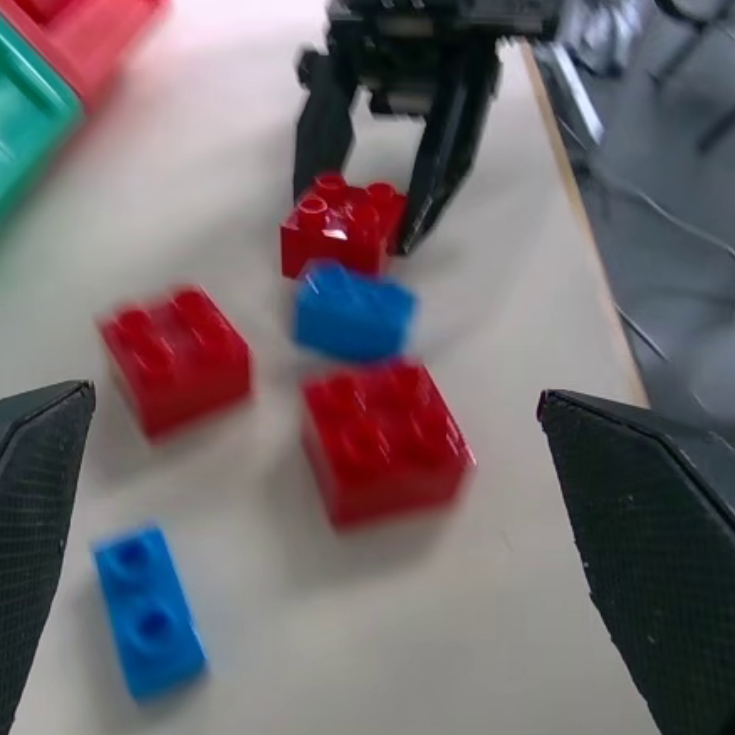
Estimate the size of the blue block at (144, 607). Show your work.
True size ≈ 3.3 cm
Endpoints: (120, 537), (172, 688)
Apparent size = √((172 − 120)² + (688 − 537)²) = 160 px
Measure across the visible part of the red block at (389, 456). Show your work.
True size ≈ 3.6 cm
Endpoints: (368, 370), (403, 512)
Apparent size = √((403 − 368)² + (512 − 370)²) = 146 px
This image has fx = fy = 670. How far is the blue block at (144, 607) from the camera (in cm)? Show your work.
Distance from the camera = focal length × true size / apparent size = 670 × 3.3 / 160 = 13.8 cm
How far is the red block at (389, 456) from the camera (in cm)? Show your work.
Distance from the camera = focal length × true size / apparent size = 670 × 3.6 / 146 = 16.5 cm
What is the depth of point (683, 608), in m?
0.07
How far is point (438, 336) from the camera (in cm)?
19.2
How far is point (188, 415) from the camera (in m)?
0.18
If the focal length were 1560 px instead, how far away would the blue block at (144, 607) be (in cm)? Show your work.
Distance from the camera = focal length × true size / apparent size = 1560 × 3.3 / 160 = 32.2 cm
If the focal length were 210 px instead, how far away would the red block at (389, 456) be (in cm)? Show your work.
Distance from the camera = focal length × true size / apparent size = 210 × 3.6 / 146 = 5.2 cm
